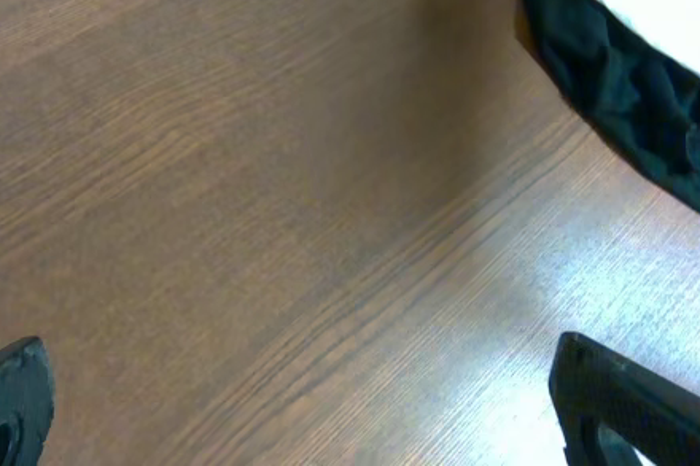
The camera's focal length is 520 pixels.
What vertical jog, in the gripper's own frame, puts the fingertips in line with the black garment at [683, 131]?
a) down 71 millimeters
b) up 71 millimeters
a) down 71 millimeters
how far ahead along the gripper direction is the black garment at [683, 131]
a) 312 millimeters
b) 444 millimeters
a) 312 millimeters
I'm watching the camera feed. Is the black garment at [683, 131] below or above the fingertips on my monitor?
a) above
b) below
a) above
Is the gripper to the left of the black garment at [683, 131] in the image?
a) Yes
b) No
a) Yes
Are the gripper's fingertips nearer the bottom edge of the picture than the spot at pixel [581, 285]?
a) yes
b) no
a) yes
